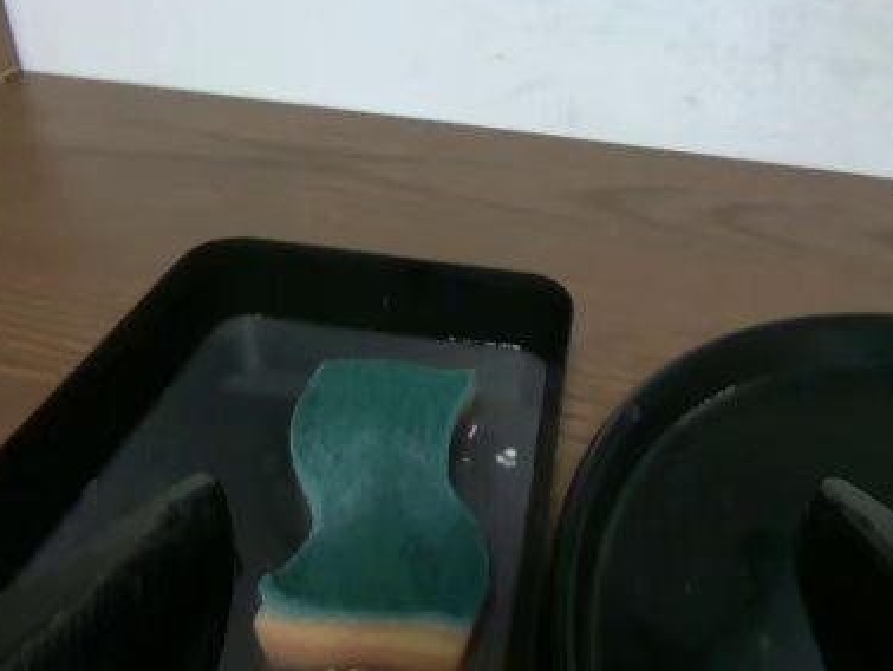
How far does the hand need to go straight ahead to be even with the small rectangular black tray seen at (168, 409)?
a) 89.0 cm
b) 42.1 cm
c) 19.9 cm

c

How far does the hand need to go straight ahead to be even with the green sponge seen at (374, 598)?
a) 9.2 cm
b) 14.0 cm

a

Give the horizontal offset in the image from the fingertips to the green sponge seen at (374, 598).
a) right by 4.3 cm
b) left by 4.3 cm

b

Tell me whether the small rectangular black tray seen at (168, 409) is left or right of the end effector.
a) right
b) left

b

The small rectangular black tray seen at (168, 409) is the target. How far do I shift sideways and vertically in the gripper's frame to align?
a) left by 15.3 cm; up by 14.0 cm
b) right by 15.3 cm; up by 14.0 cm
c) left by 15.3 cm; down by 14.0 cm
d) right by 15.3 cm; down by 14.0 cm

c

